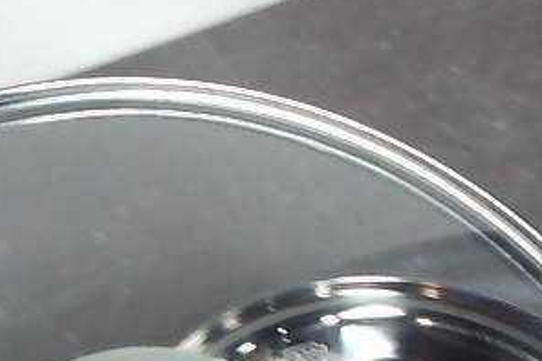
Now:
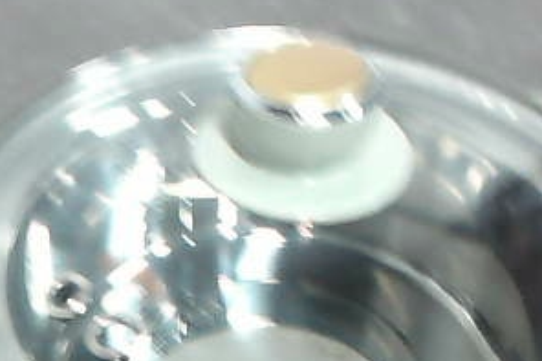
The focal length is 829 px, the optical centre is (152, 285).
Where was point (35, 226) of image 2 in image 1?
out of view
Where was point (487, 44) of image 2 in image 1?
out of view
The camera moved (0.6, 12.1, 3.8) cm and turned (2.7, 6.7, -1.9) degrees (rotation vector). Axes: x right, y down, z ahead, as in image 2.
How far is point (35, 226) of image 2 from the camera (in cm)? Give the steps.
In image 1: out of view, so can't triangulate
Depth by eye ≈ 31.8 cm
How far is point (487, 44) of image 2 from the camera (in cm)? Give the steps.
In image 1: out of view, so can't triangulate
Depth by eye ≈ 61.7 cm
